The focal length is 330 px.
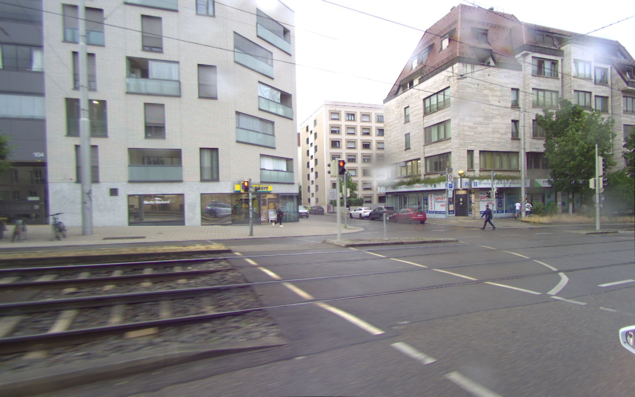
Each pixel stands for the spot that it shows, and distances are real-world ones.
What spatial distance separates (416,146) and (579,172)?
1520 cm

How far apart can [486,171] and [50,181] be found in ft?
115

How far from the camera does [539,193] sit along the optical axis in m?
35.4

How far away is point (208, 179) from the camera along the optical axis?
23.3 meters

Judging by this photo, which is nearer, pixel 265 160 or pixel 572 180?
pixel 265 160

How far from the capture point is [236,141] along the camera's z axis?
80.1 ft

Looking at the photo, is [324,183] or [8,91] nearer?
[8,91]

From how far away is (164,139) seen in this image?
22369mm

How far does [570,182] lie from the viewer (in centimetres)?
2990

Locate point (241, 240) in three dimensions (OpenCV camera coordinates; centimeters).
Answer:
(-256, 126, 1070)

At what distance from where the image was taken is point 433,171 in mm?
34809

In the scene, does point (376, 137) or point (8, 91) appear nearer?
point (8, 91)

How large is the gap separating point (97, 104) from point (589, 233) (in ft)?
96.8

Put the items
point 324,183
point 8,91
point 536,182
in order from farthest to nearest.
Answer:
point 324,183, point 536,182, point 8,91

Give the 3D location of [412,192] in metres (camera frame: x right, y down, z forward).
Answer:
(11.42, -1.05, 40.10)

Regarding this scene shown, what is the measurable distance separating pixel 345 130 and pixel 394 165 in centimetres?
2672

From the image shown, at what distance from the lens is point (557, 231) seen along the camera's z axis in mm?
15831

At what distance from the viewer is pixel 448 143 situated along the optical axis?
32.7 meters

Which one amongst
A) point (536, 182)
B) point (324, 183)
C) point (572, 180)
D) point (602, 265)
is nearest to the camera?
point (602, 265)

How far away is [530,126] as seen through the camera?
111 ft

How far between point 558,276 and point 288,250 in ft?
20.9

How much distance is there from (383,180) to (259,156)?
2110cm

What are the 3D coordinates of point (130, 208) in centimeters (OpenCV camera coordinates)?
(-1266, 47, 2180)
